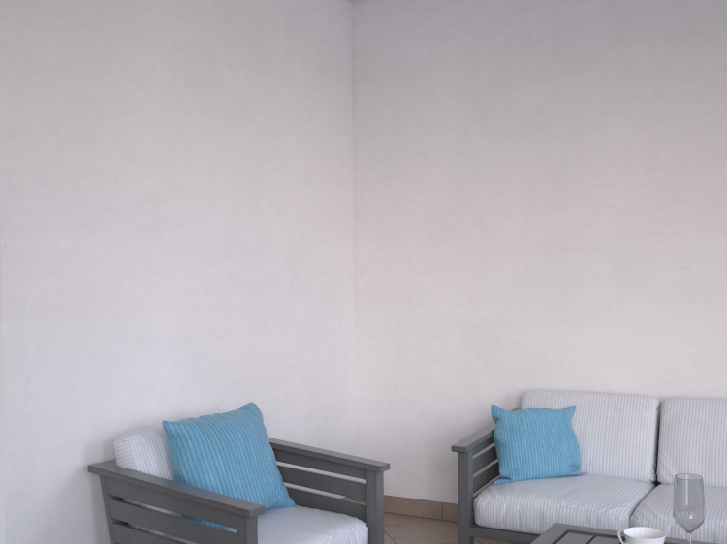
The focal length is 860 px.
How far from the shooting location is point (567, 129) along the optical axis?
14.1 feet

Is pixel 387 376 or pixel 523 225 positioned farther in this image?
pixel 387 376

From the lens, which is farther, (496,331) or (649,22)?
(496,331)

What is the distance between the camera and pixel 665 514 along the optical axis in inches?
130

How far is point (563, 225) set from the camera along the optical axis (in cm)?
430

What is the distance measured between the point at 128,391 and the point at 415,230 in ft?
6.25

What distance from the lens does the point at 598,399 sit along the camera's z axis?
4013mm

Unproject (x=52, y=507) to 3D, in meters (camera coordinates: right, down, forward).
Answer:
(-1.11, 0.85, 3.12)

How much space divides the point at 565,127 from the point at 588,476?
172 centimetres

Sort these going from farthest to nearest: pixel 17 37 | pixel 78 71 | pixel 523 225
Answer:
pixel 523 225
pixel 78 71
pixel 17 37

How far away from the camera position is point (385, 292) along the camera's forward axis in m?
4.83

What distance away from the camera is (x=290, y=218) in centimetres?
439

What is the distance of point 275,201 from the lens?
4292 millimetres

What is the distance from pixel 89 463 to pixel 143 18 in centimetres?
177

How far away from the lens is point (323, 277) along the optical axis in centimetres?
465

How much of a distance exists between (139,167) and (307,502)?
5.05 feet

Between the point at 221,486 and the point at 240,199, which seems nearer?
the point at 221,486

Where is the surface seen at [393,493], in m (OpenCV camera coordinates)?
(0.17, 1.24, 4.80)

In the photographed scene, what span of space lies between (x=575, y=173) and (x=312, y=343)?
5.29ft

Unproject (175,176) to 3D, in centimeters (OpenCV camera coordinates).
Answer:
(-79, -40, 369)

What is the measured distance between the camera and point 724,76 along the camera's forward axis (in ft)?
12.8

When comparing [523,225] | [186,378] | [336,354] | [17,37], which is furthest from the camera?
[336,354]

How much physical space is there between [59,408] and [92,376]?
182 millimetres
